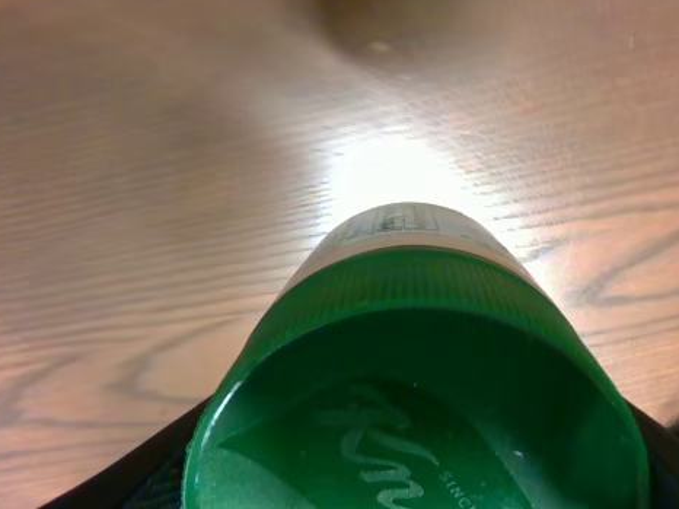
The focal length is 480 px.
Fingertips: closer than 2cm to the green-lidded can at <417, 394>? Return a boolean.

false

